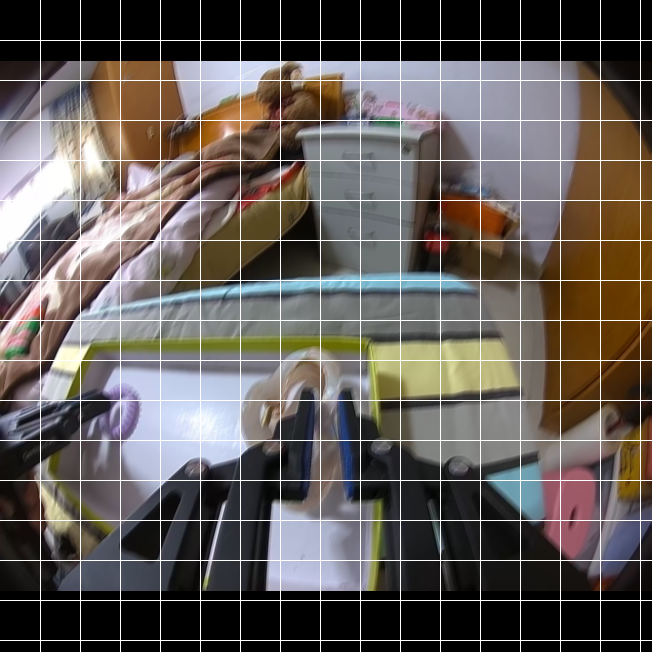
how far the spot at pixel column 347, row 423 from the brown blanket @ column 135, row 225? 102.3 centimetres.
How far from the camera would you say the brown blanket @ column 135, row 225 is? 67.0 centimetres.
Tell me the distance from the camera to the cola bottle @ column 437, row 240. 79.3 centimetres.
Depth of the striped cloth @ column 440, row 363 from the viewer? 16.7 centimetres.
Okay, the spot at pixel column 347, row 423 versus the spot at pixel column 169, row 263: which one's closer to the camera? The spot at pixel column 347, row 423.
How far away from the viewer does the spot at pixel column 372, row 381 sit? 13.7 centimetres.
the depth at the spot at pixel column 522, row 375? 62.8 centimetres.
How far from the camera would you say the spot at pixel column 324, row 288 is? 22.5 centimetres.
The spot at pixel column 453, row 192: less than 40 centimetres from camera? No.
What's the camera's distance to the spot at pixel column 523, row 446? 11.7 centimetres.
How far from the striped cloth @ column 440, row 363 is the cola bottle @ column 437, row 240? 78.9 centimetres.
